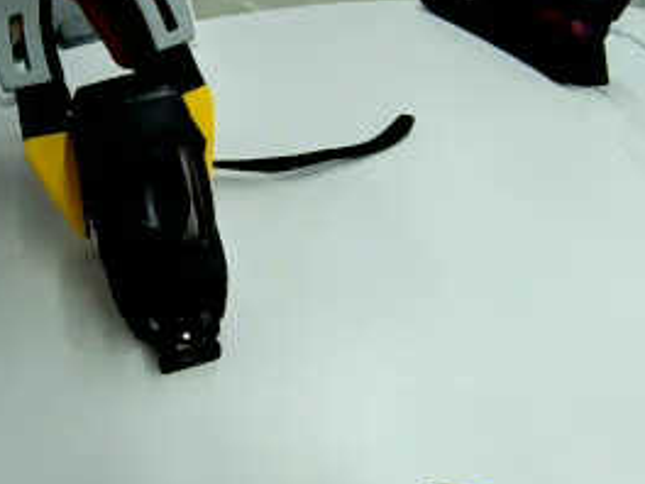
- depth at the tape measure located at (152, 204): 16.6 cm.
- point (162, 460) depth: 15.6 cm.
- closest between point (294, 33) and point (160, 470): Point (160, 470).
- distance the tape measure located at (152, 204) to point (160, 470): 9.0 cm.
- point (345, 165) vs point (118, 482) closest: Point (118, 482).
